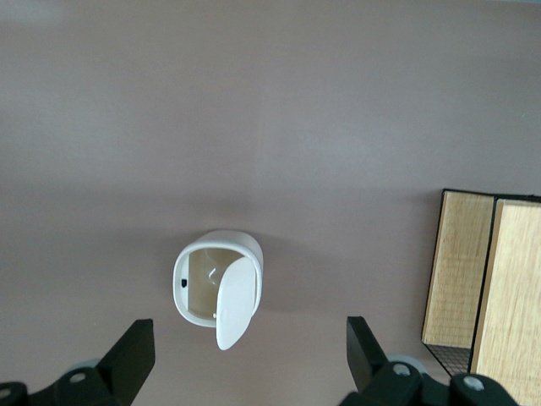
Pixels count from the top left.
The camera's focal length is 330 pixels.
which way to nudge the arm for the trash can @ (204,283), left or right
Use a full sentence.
Measured against the claw, the trash can @ (204,283) lies left.
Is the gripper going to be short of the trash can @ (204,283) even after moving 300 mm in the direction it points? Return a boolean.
True
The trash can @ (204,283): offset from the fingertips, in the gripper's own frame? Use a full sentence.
The TCP reaches the trash can @ (204,283) after a tool-frame translation of 113 mm to the left, 136 mm down and 391 mm forward.
